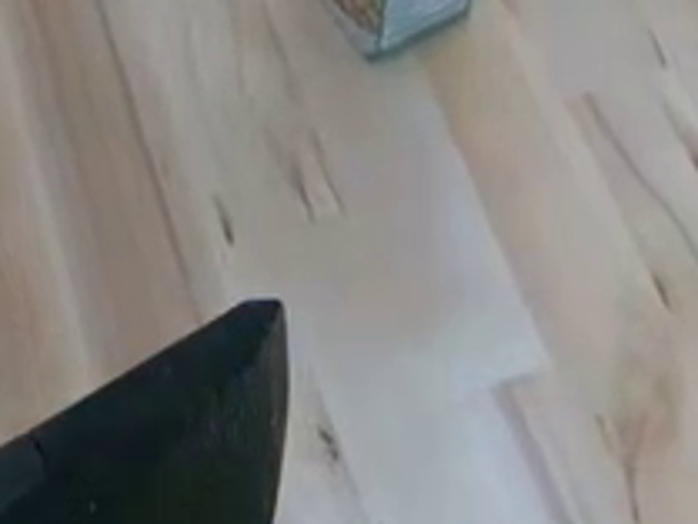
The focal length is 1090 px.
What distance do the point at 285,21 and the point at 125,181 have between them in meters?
0.082

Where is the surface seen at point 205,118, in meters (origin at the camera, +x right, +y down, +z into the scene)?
(-0.048, -0.049, 0.371)

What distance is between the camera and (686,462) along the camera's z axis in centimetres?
32.9

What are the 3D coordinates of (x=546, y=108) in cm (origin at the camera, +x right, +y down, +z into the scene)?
(7.0, -5.4, 37.6)

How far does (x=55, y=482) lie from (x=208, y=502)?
0.66 inches

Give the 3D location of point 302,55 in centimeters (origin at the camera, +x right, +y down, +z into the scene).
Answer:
(-1.6, -7.3, 38.2)

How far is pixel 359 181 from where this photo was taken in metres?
0.363

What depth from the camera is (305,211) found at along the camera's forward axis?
0.358 m

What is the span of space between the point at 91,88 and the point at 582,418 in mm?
196

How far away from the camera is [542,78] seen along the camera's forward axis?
38.1 cm

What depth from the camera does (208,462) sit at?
0.085m

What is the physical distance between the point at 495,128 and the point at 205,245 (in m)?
0.107

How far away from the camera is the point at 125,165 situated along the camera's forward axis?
1.189 ft

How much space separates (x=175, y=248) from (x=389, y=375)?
7.9 cm

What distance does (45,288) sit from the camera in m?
0.345

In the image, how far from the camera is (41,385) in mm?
334

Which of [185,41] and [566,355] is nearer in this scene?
[566,355]

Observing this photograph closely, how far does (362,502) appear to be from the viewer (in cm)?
32.3

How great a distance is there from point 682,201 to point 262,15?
0.533 ft

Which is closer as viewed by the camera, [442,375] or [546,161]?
[442,375]
